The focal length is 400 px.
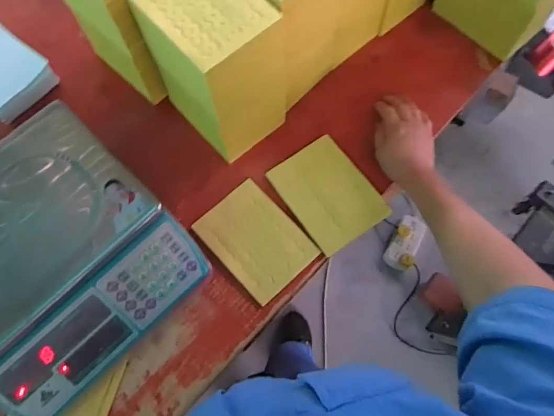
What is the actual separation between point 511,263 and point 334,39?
0.401 meters

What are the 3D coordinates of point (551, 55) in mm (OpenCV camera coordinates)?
(968, -541, 1463)

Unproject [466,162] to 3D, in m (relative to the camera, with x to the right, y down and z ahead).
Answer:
(0.832, -0.201, 1.798)

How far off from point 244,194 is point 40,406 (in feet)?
1.245

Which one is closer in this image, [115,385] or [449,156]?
[115,385]

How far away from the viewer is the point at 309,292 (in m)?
1.406

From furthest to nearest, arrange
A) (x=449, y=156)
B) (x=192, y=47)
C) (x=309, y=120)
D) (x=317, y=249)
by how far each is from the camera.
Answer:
(x=449, y=156), (x=309, y=120), (x=317, y=249), (x=192, y=47)

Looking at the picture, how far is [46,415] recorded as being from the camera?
46.3 cm

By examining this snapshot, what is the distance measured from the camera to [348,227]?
595mm

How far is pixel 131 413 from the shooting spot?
50.6 centimetres

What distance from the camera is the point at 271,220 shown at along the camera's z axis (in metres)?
0.595

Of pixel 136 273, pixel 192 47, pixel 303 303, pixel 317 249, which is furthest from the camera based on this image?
pixel 303 303

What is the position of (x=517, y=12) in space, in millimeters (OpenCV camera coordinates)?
(373, -305, 641)

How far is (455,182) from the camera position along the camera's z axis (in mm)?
1831

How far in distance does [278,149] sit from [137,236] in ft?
0.866

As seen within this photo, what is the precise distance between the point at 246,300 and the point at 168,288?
0.113 metres

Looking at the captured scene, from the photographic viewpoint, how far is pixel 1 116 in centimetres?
61.4

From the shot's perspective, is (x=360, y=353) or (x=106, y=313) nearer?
(x=106, y=313)

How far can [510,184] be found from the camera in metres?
1.672

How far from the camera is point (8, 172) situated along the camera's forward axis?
1.619 feet

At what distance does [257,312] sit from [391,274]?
3.302ft

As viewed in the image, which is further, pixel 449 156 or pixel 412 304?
pixel 449 156

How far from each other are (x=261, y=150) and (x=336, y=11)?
22.7 cm
